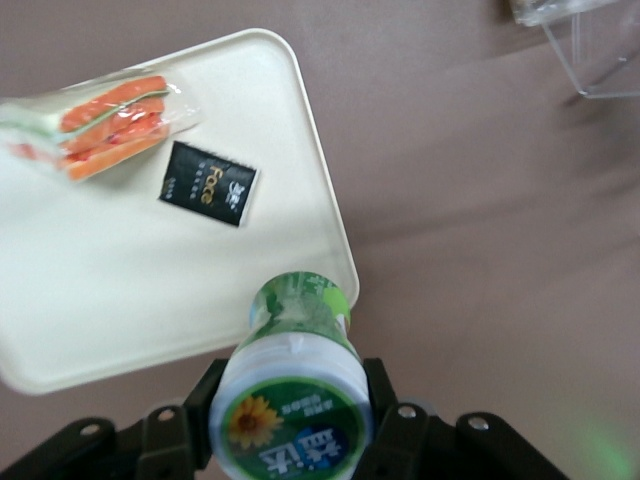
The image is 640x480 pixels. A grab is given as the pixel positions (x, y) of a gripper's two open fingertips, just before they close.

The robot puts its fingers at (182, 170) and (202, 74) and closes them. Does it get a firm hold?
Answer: No

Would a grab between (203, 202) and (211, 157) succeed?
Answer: No

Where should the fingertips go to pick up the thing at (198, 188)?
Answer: [[203, 221], [227, 142]]

